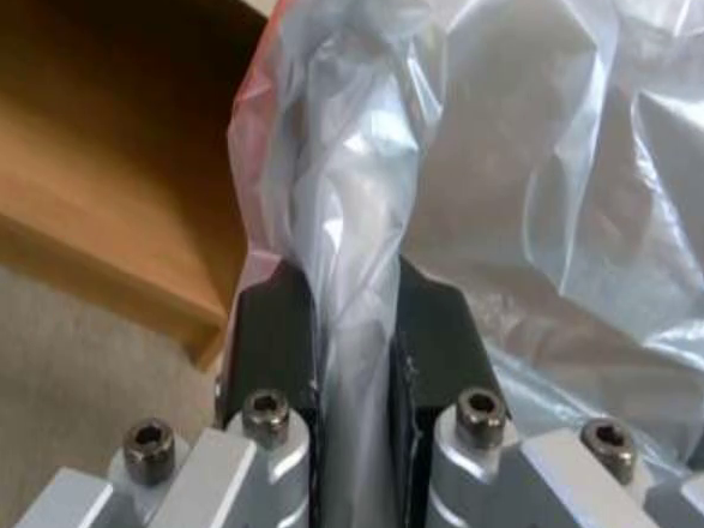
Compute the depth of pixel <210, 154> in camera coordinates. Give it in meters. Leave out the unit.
0.553
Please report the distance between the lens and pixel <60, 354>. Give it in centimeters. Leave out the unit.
44.7
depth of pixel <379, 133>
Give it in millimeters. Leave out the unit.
122
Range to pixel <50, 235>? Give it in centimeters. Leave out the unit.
41.1
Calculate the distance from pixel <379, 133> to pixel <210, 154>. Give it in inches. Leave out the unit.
18.0
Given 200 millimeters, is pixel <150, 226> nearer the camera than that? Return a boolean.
False
